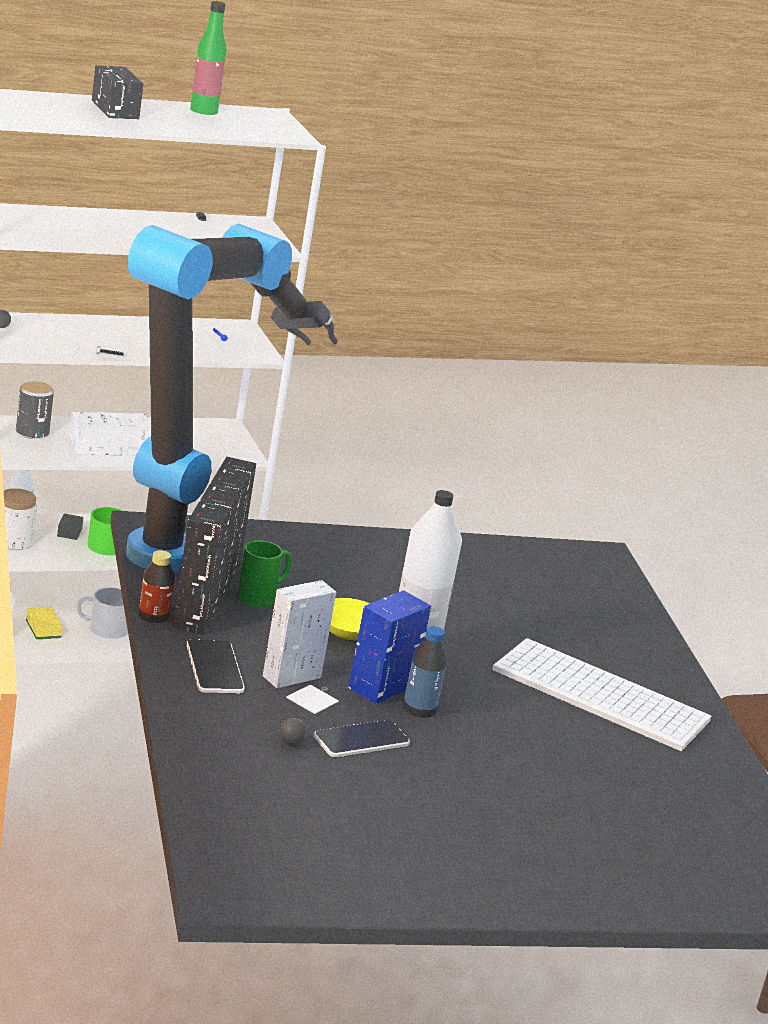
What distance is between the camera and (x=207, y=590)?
3.487 meters

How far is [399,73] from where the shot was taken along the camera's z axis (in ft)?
20.750

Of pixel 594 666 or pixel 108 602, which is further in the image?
pixel 108 602

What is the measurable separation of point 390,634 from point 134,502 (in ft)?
7.465

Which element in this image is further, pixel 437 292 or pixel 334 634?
pixel 437 292

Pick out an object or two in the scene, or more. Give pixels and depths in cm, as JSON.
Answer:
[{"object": "bottle", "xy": [157, 589], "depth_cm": 350.4}, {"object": "box", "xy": [299, 633], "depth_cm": 338.1}]

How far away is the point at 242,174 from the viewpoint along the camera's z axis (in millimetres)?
6306

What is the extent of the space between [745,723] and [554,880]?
112.5 cm

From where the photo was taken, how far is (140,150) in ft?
20.217

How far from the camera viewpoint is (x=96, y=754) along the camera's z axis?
14.509 feet

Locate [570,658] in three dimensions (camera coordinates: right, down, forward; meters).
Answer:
(0.326, 0.256, 3.632)

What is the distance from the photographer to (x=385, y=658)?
337.8 cm

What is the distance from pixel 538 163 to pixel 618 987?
10.874 feet

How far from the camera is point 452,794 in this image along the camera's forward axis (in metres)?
3.213

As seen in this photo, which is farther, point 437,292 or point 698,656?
point 437,292

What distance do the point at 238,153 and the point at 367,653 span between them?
318.3cm

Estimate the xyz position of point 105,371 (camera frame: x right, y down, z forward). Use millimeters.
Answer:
(-841, -424, 6277)

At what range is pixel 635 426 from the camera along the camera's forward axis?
6.597m
